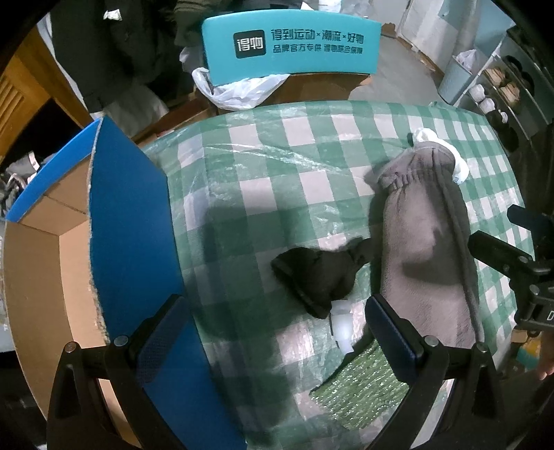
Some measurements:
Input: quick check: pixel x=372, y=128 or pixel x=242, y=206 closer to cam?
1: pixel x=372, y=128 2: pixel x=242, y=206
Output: 2
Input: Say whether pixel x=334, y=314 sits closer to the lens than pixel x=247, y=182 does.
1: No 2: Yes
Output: 2
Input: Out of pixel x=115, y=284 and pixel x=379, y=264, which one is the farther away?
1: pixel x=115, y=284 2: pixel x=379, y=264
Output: 2
